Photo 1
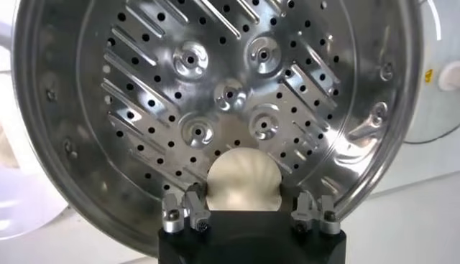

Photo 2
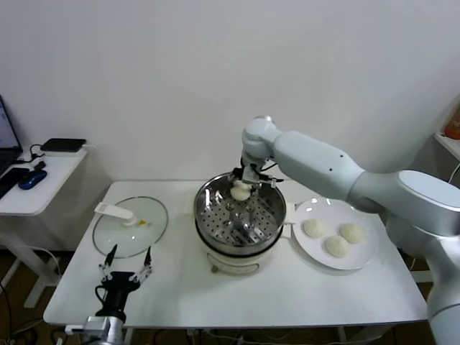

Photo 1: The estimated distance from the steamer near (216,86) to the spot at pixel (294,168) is 14 cm.
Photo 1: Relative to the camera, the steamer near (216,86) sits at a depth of 24 cm.
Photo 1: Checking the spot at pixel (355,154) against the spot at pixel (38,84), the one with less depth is the spot at pixel (38,84).
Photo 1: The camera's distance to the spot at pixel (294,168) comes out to 28 cm.
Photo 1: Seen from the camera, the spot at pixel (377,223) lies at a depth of 46 cm.
